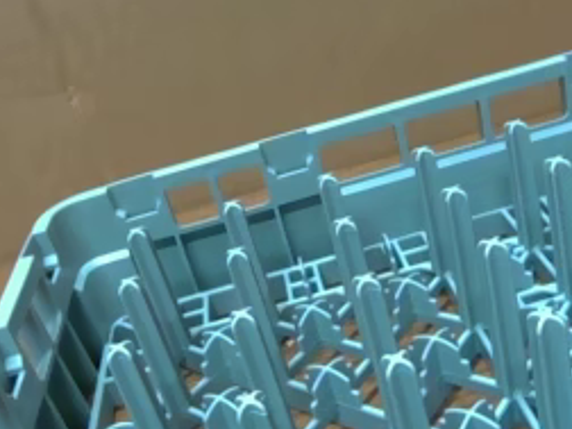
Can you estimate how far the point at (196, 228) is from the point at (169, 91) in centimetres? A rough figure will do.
17 centimeters
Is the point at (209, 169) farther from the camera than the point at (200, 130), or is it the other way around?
the point at (200, 130)
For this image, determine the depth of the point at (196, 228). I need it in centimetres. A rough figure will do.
46 centimeters
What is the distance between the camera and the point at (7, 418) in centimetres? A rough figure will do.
31 centimeters
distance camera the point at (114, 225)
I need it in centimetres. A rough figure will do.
45 centimeters
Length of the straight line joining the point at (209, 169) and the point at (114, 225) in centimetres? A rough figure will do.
7 centimeters
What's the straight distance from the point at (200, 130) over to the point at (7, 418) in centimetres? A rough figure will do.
33 centimeters
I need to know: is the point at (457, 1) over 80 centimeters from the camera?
no
